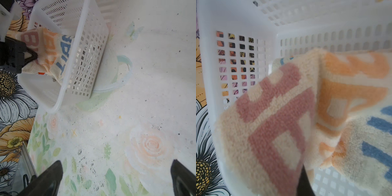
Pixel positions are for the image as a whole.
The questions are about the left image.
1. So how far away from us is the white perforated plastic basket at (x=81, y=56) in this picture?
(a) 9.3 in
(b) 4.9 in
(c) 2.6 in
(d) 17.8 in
(a)
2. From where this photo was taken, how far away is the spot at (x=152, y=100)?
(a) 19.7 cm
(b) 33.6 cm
(a)
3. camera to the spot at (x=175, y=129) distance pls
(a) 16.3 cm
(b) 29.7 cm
(a)
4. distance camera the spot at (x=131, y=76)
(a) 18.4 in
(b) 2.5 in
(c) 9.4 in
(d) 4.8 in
(c)
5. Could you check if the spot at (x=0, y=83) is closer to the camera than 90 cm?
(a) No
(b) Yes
(b)
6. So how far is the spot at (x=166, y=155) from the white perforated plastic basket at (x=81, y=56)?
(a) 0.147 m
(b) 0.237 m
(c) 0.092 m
(b)
